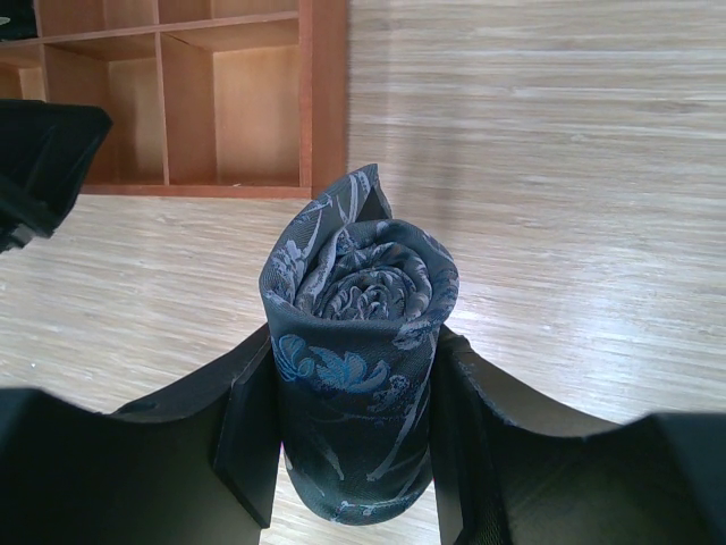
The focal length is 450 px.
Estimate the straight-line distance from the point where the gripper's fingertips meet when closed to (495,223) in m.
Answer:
0.130

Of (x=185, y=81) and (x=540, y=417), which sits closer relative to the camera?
(x=540, y=417)

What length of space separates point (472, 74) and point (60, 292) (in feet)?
1.146

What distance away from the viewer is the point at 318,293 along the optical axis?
0.121m

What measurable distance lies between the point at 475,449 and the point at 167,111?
240mm

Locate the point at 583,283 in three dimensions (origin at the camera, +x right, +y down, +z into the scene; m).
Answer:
(0.118, 0.006, 0.238)

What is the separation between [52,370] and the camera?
0.378 metres

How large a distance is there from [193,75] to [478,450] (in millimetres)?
263

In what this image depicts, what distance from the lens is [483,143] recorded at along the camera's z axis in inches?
9.41

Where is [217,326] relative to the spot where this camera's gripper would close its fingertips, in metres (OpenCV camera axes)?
(-0.102, 0.021, 0.167)

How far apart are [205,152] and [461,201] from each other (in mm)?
159

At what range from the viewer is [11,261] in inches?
14.46

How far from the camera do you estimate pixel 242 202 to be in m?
0.290

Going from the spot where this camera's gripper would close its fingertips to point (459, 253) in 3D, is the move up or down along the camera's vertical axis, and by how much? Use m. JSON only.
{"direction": "up", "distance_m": 0.028}

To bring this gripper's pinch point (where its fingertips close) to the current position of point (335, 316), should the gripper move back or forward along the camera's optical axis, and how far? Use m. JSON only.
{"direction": "back", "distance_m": 0.031}

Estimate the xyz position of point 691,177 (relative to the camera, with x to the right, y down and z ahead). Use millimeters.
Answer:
(159, -46, 213)

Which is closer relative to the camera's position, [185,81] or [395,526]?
[185,81]

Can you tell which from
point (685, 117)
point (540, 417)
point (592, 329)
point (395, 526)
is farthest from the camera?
point (395, 526)

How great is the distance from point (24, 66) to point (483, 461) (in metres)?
0.394

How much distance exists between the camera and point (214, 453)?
66mm

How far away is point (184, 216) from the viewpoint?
306 mm

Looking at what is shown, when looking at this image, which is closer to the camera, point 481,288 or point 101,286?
point 481,288

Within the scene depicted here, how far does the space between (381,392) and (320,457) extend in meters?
0.026

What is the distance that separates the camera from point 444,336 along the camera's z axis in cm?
12.1

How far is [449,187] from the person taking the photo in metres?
0.249

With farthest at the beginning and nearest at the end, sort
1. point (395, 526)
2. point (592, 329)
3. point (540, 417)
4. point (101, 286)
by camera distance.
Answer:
1. point (101, 286)
2. point (395, 526)
3. point (592, 329)
4. point (540, 417)

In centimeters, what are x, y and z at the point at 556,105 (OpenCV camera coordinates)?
(9.8, -8.5, 22.5)
